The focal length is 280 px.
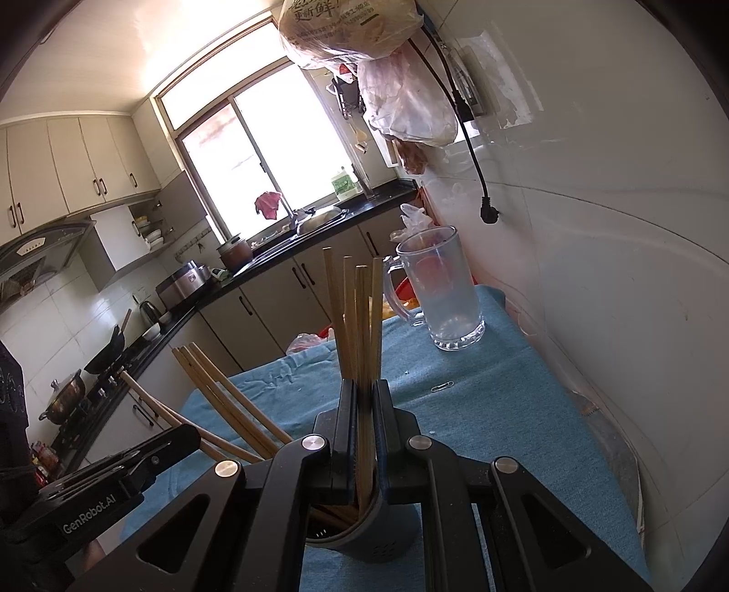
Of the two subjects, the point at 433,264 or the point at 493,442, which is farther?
the point at 433,264

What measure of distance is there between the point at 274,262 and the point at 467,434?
1.339 metres

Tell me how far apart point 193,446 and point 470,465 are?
0.153m

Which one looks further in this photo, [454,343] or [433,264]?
[454,343]

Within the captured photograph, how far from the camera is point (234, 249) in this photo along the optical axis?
171.3 cm

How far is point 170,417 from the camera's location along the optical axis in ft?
0.441

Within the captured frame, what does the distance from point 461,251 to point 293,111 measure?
1897mm

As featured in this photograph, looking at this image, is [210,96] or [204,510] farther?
[210,96]

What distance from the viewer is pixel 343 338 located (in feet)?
0.451

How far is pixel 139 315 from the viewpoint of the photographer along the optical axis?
1526 millimetres

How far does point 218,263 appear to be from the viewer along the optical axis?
1.945 m

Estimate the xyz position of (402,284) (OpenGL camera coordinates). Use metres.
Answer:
(0.142, 0.098, -0.906)

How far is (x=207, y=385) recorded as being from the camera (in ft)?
0.550

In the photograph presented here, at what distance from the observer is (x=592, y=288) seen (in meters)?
0.269

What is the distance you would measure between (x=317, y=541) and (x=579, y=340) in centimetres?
44.4

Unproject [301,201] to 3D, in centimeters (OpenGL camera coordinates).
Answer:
(-40.3, 80.0, -183.2)

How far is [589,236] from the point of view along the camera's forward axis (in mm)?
237
